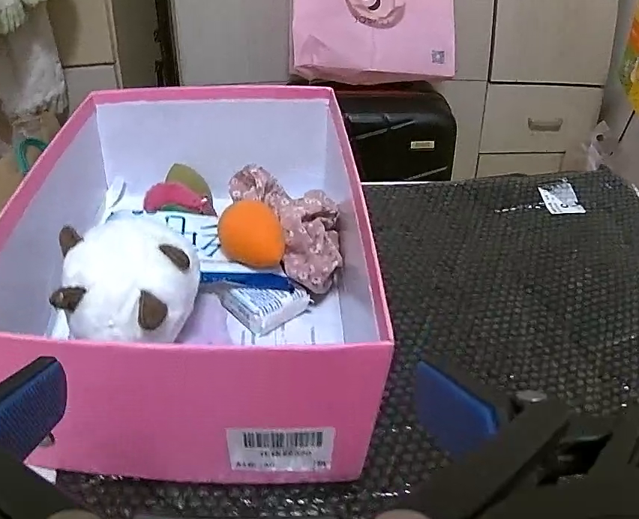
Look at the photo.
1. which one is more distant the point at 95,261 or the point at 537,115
The point at 537,115.
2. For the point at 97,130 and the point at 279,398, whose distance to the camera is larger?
The point at 97,130.
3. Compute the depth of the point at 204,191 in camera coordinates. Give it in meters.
0.446m.
